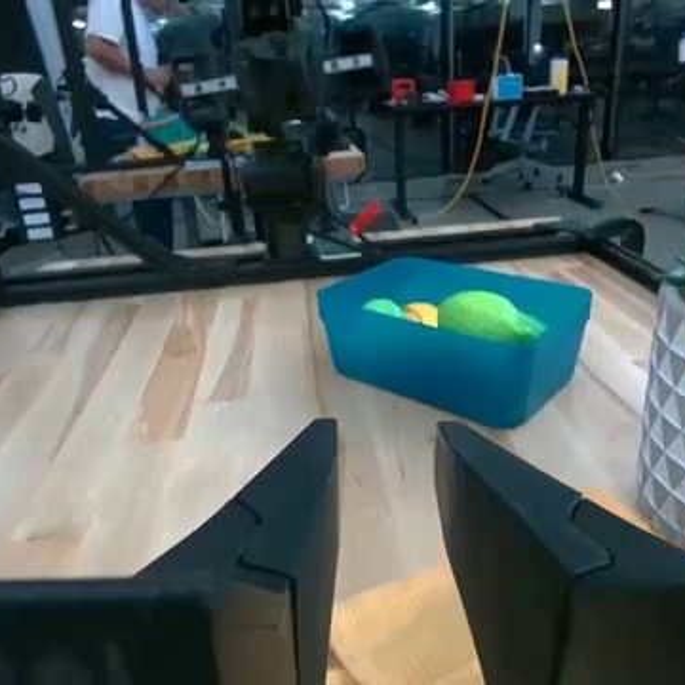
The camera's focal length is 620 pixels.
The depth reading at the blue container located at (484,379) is 16.3 inches.
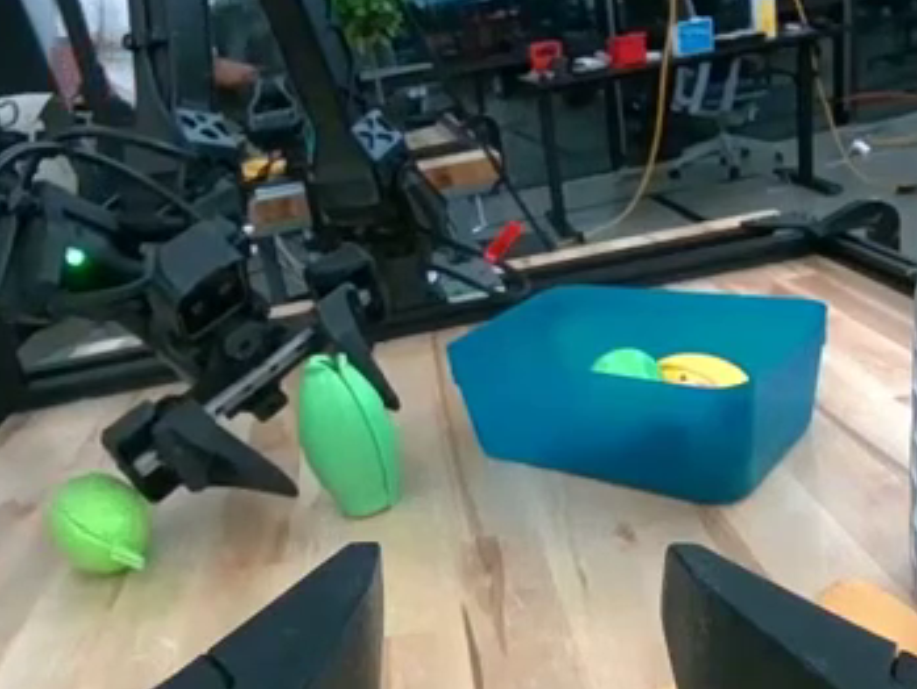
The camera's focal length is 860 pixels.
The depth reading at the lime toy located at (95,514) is 18.0 inches.
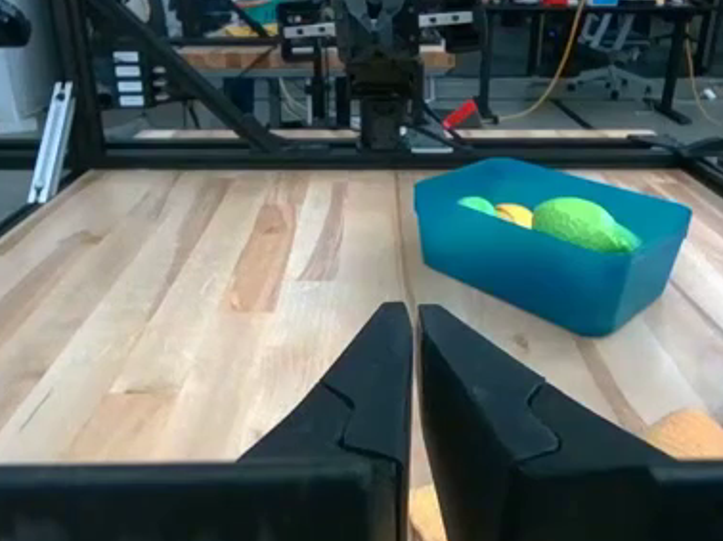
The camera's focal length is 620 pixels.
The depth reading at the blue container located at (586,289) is 16.3 inches.
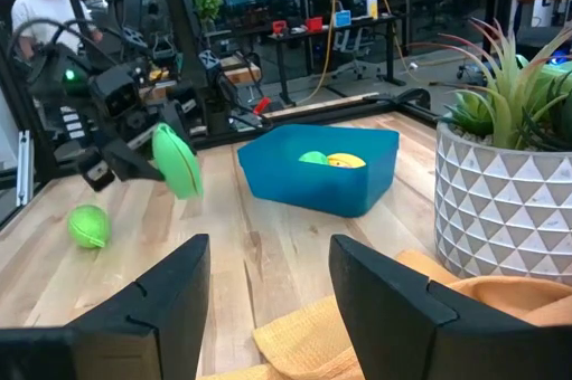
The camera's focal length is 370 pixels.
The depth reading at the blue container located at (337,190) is 16.2 inches.
